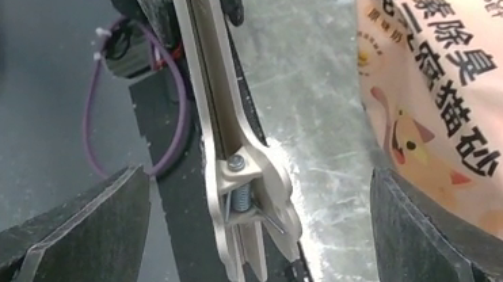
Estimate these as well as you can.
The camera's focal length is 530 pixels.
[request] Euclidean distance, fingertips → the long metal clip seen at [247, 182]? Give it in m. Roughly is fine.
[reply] I'd put it at 0.01 meters.
